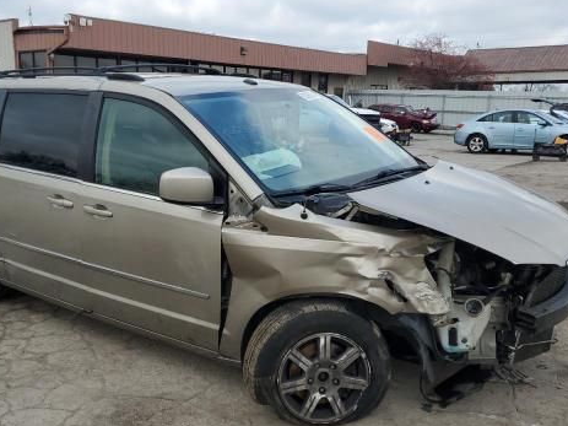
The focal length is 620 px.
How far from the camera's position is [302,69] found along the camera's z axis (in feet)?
130

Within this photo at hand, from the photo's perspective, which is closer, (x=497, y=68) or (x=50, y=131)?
(x=50, y=131)

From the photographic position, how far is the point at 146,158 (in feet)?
12.1

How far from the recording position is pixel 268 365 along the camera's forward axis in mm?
3165

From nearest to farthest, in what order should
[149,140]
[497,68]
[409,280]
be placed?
[409,280], [149,140], [497,68]

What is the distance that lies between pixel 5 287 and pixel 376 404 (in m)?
3.28

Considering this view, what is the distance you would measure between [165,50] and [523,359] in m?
29.0

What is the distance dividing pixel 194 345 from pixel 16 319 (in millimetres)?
1946

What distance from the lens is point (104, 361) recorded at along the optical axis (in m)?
4.02

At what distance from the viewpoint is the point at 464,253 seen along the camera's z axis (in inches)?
133

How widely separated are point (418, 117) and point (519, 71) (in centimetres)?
3439

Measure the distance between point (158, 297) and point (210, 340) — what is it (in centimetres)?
41

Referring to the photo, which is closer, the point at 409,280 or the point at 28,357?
the point at 409,280

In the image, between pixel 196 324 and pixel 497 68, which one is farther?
pixel 497 68

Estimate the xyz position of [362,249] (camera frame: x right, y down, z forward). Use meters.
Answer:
(0.37, 0.18, 3.01)

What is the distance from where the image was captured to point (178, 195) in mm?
3223

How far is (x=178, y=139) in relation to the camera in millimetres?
3554

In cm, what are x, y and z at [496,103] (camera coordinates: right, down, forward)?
(1215, -625, 3711)

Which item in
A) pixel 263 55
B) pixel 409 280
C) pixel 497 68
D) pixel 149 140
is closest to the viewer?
pixel 409 280

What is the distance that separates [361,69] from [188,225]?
42.7 metres

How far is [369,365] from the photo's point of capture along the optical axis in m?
3.19

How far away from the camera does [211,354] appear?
350 cm

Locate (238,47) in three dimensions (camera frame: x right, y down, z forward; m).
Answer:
(-2.48, -8.96, 34.11)
